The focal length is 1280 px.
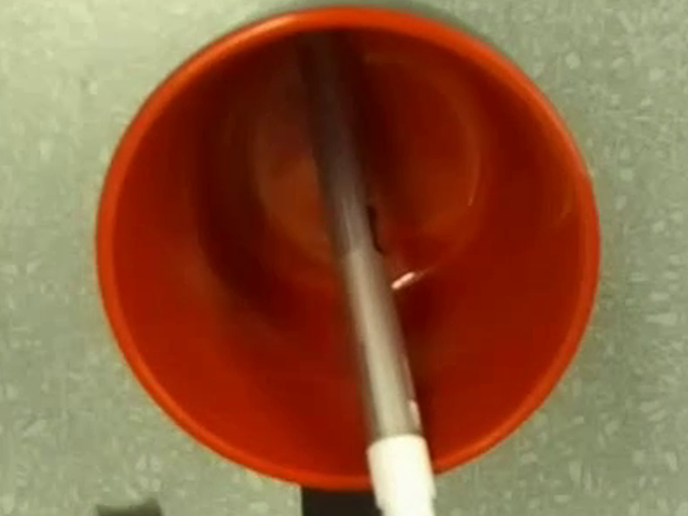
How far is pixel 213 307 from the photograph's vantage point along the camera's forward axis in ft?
0.90

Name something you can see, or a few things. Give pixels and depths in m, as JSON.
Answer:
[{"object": "pen", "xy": [371, 332], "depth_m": 0.245}, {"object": "mug", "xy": [251, 279], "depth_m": 0.298}]

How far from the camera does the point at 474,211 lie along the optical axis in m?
0.30

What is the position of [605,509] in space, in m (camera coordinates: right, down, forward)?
(0.068, 0.066, 0.334)

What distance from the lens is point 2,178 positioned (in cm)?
31.5

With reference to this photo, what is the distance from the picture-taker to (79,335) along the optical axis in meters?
0.33

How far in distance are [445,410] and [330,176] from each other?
54 mm

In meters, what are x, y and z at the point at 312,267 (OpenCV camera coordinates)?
(-0.008, 0.003, 0.310)

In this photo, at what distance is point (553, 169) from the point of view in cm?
23.3

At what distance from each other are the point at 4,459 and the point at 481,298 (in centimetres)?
14.5

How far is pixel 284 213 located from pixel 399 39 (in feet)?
0.17

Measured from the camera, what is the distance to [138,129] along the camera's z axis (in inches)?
8.64

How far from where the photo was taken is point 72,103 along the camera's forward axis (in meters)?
0.31

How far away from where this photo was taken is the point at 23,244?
32.0cm

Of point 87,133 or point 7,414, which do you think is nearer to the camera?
point 87,133

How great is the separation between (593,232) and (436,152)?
0.08 meters
